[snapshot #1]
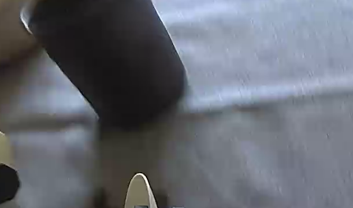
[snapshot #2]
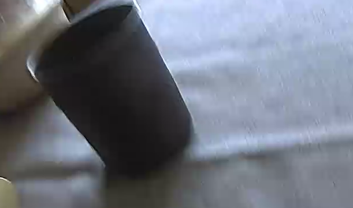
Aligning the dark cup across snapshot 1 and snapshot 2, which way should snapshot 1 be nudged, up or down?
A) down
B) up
A
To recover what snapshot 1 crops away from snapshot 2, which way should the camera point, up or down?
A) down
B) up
B
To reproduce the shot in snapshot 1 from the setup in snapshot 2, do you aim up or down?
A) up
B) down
B
